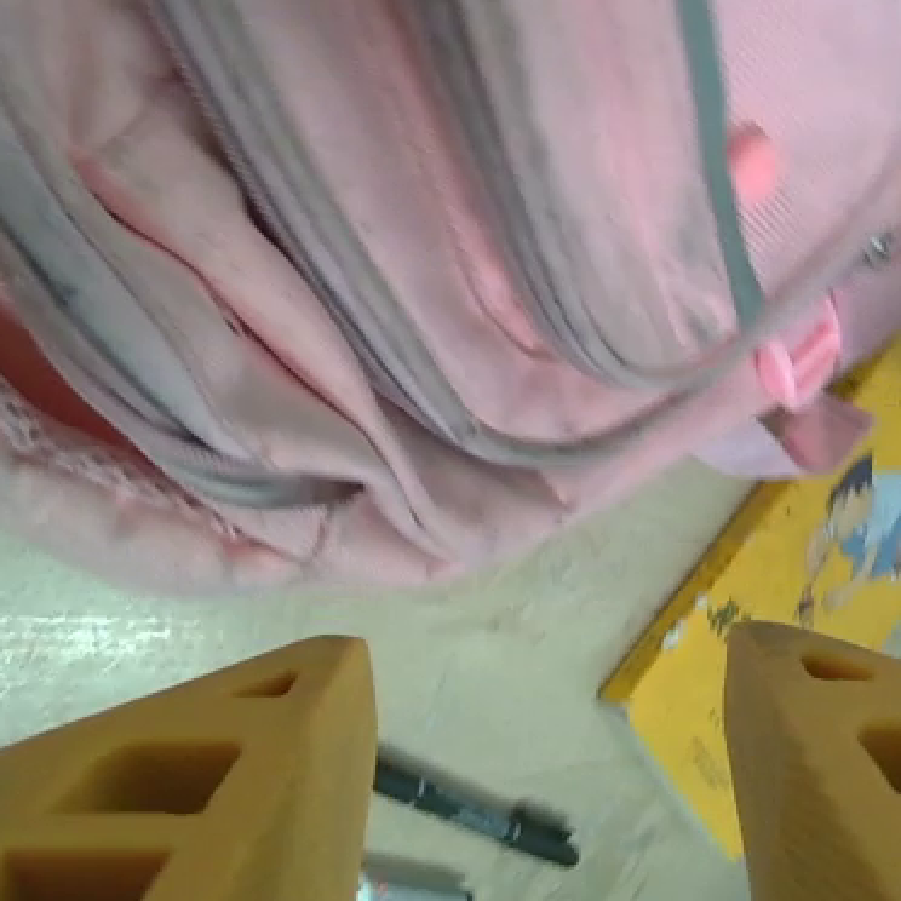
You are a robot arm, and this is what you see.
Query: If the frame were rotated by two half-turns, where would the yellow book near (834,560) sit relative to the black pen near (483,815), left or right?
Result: Right.
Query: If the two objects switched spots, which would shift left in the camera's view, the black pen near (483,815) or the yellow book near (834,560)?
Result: The yellow book.
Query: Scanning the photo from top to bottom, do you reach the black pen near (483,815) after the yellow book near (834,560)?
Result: Yes.
